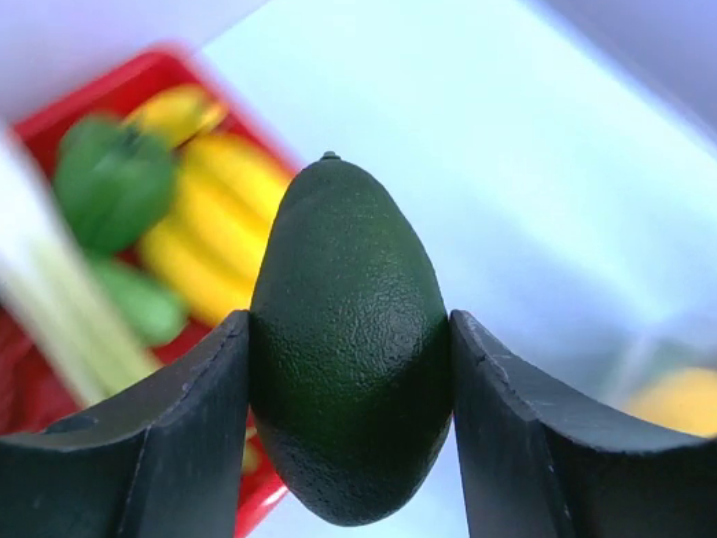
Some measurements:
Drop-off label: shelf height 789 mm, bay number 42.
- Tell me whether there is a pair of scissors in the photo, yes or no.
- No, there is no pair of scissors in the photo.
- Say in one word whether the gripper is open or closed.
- Closed
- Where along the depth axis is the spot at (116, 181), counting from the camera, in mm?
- Around 328 millimeters.
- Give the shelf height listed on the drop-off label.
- The shelf height on the label is 789 mm.
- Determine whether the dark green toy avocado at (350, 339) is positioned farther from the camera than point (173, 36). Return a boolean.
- False
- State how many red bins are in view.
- There is one red bin in view.
